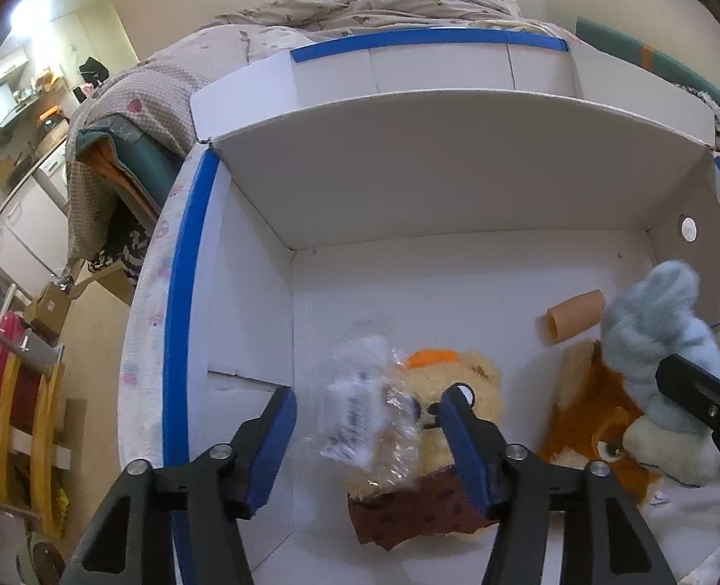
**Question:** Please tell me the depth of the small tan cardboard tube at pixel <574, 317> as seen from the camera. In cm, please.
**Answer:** 16.5 cm.

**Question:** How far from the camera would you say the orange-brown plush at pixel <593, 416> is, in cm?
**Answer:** 12.4 cm.

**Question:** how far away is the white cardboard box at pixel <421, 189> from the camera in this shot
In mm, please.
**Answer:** 172 mm.

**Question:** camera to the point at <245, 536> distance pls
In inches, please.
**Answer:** 4.2 in.

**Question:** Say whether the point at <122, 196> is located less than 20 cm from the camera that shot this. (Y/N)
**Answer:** N.

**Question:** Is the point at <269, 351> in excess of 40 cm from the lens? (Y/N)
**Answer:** N.

